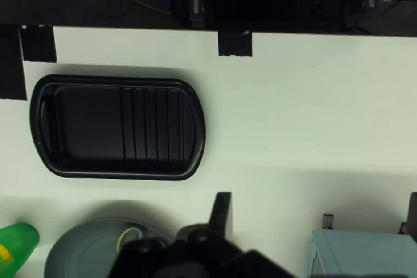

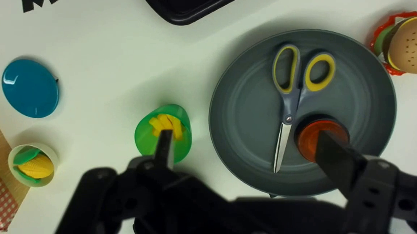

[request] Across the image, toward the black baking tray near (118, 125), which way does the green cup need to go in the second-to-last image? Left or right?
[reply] Right.
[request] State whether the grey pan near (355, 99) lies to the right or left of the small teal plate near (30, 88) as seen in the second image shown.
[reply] Right.
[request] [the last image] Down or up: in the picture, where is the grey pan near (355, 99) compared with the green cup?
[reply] Up.
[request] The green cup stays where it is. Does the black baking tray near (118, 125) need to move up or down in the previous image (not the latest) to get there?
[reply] Down.
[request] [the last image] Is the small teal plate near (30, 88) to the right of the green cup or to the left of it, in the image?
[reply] Left.
